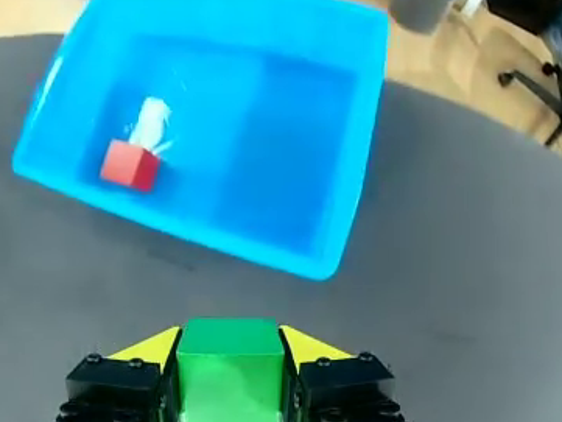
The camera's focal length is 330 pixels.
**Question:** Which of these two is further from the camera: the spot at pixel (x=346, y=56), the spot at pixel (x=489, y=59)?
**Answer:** The spot at pixel (x=489, y=59)

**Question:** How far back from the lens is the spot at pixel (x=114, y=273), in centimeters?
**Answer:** 22.9 centimeters

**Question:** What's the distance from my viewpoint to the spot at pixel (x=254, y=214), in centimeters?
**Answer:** 23.1 centimeters

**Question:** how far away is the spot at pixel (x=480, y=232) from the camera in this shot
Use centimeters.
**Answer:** 22.3 centimeters

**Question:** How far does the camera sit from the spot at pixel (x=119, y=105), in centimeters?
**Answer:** 24.8 centimeters

